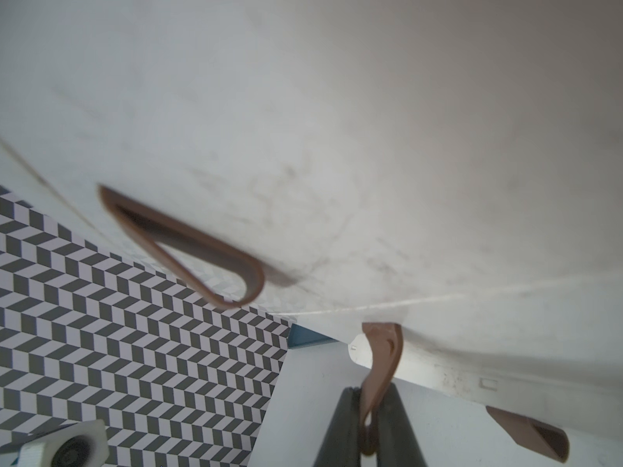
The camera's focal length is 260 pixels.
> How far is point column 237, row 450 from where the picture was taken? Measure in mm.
~514 mm.
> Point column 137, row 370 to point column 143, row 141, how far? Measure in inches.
~22.3 in.
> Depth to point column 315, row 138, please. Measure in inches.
~1.4 in.
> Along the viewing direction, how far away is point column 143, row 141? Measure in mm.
~48 mm.
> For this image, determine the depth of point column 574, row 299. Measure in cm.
~3.8 cm.
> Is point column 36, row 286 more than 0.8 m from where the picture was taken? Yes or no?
No.
